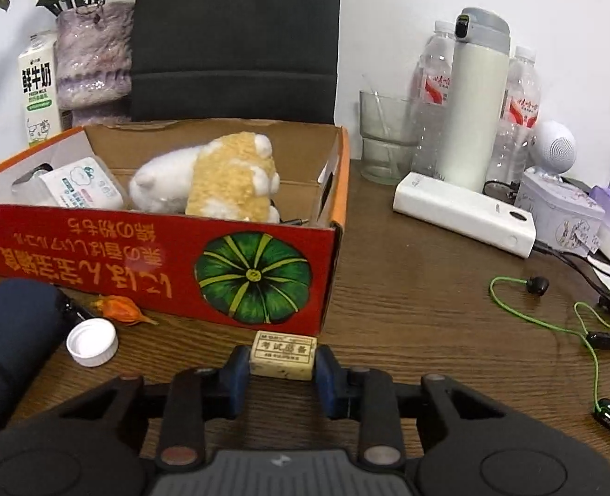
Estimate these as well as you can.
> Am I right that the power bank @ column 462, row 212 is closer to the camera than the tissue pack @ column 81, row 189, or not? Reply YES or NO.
NO
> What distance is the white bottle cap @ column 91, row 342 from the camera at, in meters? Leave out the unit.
0.157
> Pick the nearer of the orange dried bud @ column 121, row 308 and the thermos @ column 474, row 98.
orange dried bud
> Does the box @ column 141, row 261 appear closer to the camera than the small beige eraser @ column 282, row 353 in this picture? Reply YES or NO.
NO
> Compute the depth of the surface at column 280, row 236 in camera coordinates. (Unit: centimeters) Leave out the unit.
15.2
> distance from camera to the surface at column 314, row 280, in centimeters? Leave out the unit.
16.4
